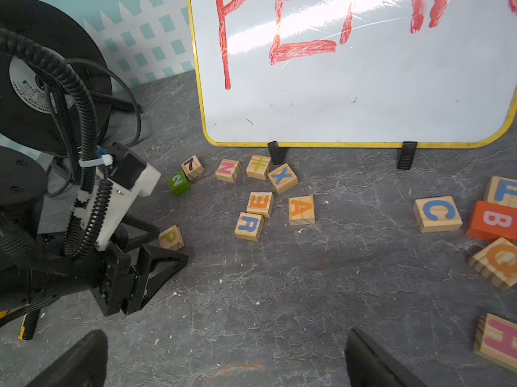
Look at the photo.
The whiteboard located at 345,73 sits 11.8 in from the gripper's fingertips.
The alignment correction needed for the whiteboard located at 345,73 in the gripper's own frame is 5.2 in to the right and 3.7 in up.
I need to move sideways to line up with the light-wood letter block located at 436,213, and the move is 8.0 in to the right.
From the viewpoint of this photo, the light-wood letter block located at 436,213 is 9.4 in away.
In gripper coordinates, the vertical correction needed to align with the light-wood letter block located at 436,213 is 0.8 in down.
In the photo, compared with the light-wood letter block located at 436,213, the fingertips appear lower.
